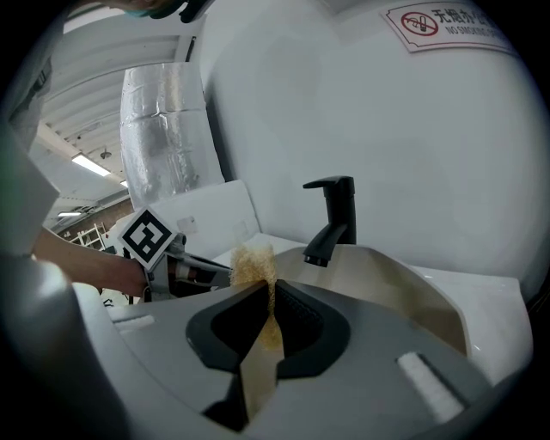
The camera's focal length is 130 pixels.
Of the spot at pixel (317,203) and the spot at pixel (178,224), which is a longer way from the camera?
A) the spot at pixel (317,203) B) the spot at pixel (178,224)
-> B
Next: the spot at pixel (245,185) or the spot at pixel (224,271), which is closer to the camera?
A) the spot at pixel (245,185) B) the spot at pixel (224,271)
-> B
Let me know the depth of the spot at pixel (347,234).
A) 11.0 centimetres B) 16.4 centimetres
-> B
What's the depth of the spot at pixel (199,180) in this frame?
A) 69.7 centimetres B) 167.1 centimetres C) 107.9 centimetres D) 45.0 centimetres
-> D
